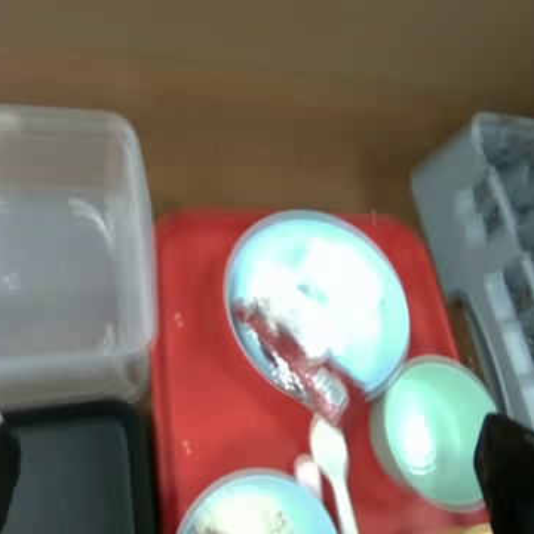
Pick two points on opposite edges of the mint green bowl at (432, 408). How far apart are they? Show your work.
Physical size: about 12.1 cm
Opposite edges: (421, 496), (441, 356)
Size in pixels = sqrt((441 - 421)^2 + (496 - 356)^2) = 141 px
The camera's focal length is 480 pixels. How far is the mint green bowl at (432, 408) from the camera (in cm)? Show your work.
Distance from the camera = focal length * physical size / size in pixels = 480 * 12.1 / 141 = 41.2 cm
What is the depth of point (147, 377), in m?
0.386
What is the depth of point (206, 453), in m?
0.381
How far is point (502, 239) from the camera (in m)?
0.456
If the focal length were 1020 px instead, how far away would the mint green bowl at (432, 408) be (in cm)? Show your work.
Distance from the camera = focal length * physical size / size in pixels = 1020 * 12.1 / 141 = 87.5 cm
